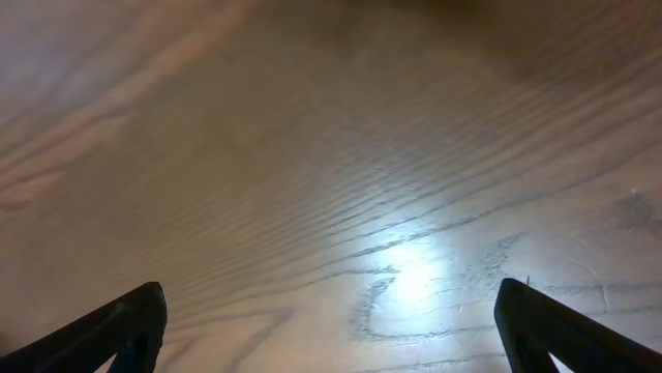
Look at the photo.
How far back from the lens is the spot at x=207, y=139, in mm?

Looks like 229 millimetres.

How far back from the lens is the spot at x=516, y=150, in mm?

Depth: 173 millimetres.

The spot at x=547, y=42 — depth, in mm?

Looks like 156 millimetres.

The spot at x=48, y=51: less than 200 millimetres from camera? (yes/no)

no

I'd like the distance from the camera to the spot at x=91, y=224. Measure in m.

The depth is 0.290 metres.

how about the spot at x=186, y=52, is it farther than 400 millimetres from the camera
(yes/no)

no

